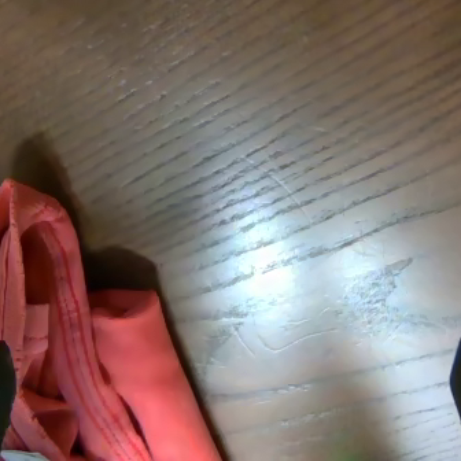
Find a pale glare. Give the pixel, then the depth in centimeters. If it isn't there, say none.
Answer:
<273, 276>, 18.3 centimeters
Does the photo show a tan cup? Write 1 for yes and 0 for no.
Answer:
0
